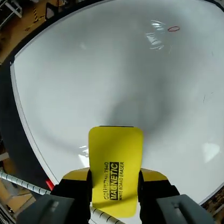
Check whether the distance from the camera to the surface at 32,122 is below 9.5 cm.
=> no
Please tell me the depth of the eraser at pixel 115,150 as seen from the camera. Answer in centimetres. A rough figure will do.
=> 9
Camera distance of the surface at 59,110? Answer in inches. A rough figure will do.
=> 7
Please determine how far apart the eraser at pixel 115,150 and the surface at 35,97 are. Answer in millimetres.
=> 189
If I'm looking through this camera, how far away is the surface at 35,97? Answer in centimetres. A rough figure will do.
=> 18
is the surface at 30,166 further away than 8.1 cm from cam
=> yes
